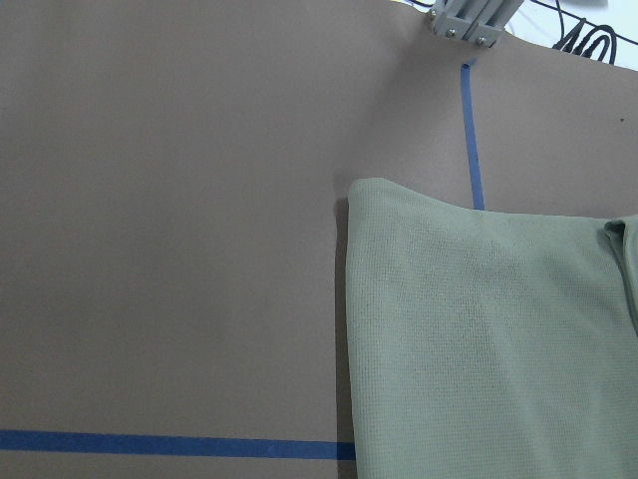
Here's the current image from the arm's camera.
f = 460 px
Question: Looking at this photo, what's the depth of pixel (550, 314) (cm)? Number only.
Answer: 36.8

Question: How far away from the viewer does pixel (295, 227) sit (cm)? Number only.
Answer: 34.1

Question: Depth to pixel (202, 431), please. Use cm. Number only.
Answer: 27.3

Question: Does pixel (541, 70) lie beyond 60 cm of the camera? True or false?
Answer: false

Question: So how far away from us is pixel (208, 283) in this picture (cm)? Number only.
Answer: 30.8

